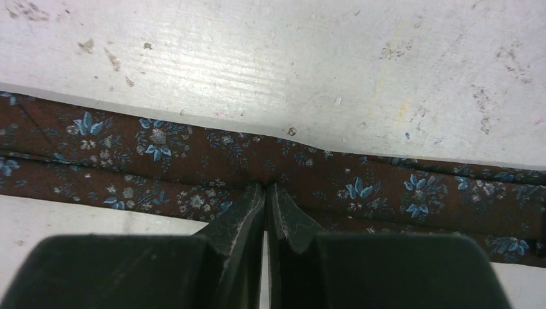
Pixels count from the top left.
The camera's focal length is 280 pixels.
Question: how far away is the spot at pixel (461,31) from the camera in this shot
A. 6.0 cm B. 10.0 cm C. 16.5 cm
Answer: C.

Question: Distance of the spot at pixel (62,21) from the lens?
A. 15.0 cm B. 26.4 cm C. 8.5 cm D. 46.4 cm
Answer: A.

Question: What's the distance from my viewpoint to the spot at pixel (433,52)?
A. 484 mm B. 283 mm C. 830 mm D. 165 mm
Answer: D.

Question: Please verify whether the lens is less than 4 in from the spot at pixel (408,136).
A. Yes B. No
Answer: B.

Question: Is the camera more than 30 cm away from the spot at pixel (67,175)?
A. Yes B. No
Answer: B.

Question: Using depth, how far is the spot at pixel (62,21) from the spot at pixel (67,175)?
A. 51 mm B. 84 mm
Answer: B.

